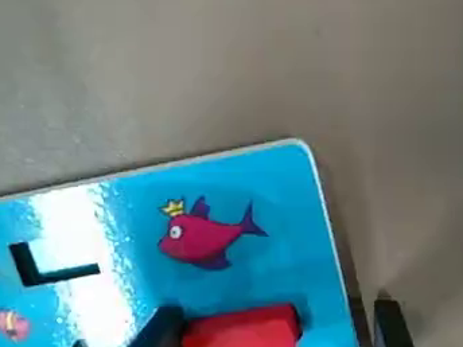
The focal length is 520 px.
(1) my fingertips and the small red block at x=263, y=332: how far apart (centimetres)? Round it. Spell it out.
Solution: one centimetre
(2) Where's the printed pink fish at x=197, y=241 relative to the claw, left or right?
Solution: left
